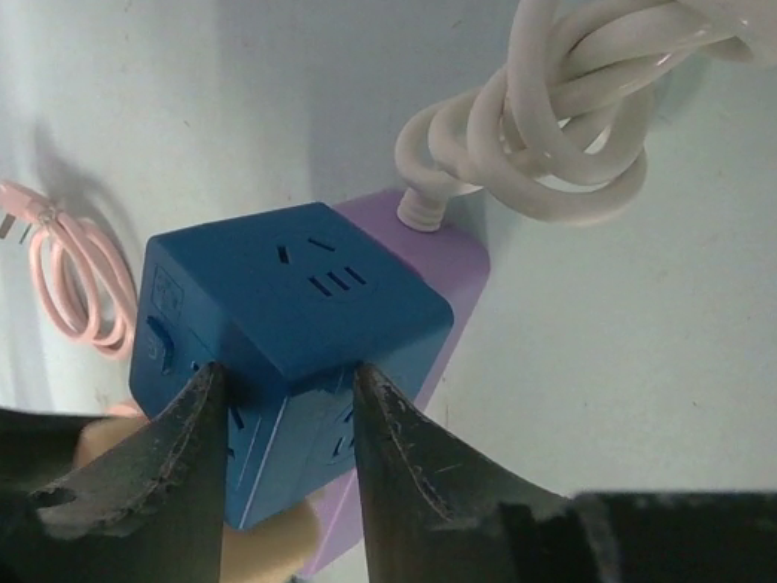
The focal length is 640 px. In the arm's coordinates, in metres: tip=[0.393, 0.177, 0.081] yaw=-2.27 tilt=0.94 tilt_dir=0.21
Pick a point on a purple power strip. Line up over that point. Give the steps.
Purple power strip: pixel (456, 278)
Where the gripper would land: (294, 378)
Gap right in the picture: about 0.002 m
Gap up in the picture: about 0.010 m
Picture right, in the arm's axes = (cos(yaw), sin(yaw)) = (cos(-2.27), sin(-2.27)) = (-0.644, -0.765)
Picture up, in the arm's axes = (-sin(yaw), cos(yaw)) = (0.765, -0.644)
Move = gap right * picture right + gap up * picture up = 0.002 * (-0.644, -0.765) + 0.010 * (0.765, -0.644) = (0.006, -0.008) m
Target = tip + move = (0.393, 0.177) + (0.006, -0.008) = (0.399, 0.169) m
Distance to move = sqrt(0.006^2 + (-0.008)^2) = 0.010 m
Lined up before moving (within 0.02 m)? 0.010 < 0.02, so yes
